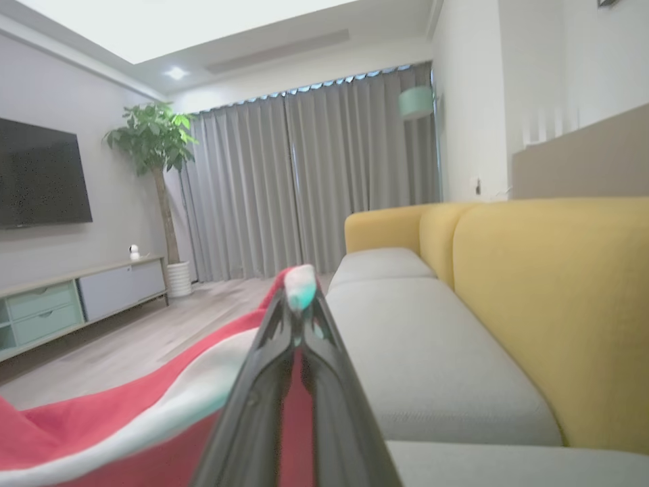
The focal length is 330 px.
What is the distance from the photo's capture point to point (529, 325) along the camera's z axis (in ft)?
2.469

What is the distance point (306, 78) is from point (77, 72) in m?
2.187

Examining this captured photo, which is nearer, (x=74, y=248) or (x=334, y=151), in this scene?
(x=74, y=248)

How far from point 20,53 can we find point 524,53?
3233 mm

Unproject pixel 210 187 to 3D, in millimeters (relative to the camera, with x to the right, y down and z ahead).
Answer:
(-1409, -690, 4076)

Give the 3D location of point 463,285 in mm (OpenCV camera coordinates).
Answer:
(561, 171, 1392)

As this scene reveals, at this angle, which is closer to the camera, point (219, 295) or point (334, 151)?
point (219, 295)

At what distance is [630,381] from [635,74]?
1.230m

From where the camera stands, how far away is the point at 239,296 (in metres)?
3.185

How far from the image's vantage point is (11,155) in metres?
2.031

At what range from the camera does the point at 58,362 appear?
185.6 centimetres

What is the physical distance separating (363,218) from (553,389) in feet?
7.818

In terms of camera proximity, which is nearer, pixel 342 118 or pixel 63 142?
pixel 63 142

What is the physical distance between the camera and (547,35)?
1.634 meters

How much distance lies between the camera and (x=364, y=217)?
296.6 cm

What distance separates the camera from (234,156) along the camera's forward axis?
157.11 inches

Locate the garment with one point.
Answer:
[65, 426]

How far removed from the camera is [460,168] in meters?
2.704
